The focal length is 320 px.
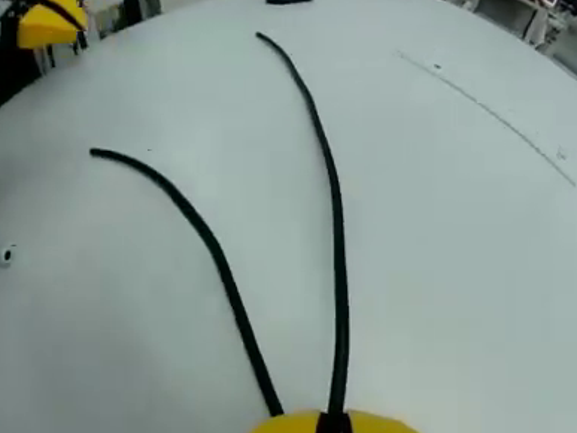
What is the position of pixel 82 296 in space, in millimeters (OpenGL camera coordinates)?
(-140, -45, -174)

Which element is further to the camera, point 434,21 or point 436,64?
point 434,21

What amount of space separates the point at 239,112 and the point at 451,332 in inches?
9.74

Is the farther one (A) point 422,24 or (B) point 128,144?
(A) point 422,24

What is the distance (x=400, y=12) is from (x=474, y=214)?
1.818ft

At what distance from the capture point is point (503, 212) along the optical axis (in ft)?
0.702

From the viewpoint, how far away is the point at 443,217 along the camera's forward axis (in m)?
0.208

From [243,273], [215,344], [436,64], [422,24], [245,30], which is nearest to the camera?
[215,344]

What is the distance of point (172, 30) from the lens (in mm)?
451

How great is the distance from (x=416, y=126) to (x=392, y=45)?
214mm

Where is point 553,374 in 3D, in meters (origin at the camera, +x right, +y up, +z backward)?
(0.176, -0.098, -0.134)

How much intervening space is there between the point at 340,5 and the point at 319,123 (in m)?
0.453

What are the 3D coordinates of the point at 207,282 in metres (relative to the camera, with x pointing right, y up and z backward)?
(-0.048, -0.037, -0.179)

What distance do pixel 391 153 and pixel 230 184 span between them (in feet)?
0.427

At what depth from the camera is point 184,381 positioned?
14.5cm

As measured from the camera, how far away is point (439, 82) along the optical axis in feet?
1.106

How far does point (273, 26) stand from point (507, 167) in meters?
0.388

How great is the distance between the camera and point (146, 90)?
32.0 cm

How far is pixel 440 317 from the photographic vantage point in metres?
0.164

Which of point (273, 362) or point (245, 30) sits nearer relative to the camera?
point (273, 362)

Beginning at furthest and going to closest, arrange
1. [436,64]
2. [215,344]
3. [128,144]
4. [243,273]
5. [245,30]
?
1. [245,30]
2. [436,64]
3. [128,144]
4. [243,273]
5. [215,344]

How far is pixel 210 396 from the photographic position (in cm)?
14.0

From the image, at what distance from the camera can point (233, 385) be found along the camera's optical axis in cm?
14.3
